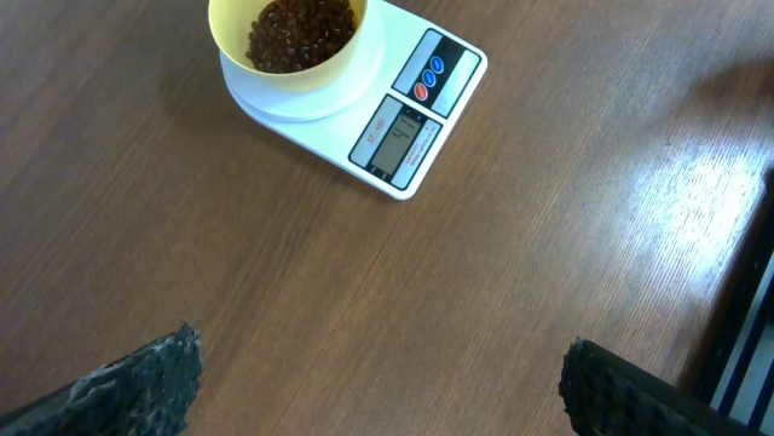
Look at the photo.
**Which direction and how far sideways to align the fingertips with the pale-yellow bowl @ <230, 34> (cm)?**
Centering the tool tip on the pale-yellow bowl @ <230, 34> calls for a sideways translation of 12.3 centimetres to the left.

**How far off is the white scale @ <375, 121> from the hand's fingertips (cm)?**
The white scale @ <375, 121> lies roughly 26.3 centimetres from the fingertips.

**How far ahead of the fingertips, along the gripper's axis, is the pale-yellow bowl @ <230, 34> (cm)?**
The fingertips would draw level with the pale-yellow bowl @ <230, 34> after a forward move of 26.7 centimetres.

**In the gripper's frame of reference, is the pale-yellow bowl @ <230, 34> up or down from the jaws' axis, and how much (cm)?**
The up/down move of the end effector in its own frame that lines it up with the pale-yellow bowl @ <230, 34> is 6.7 centimetres up.

